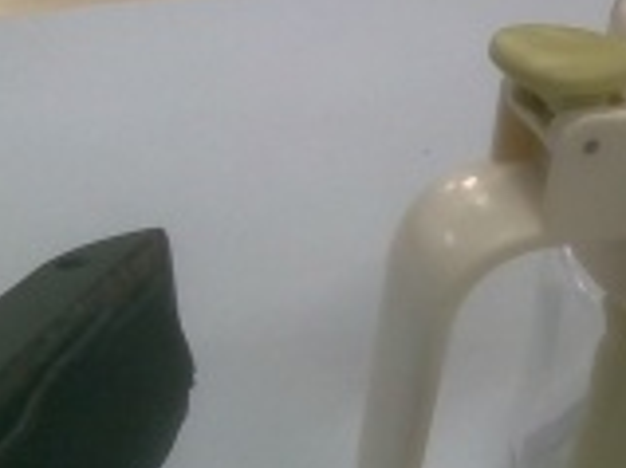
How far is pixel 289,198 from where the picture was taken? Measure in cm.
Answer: Looks like 29.3 centimetres.
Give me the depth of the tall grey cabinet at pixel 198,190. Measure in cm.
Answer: No tall grey cabinet in view, so I can't say.
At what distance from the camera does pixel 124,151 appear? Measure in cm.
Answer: Somewhere near 31.6 centimetres.
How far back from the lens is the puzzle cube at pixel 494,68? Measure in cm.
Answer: I can't spot any puzzle cube.
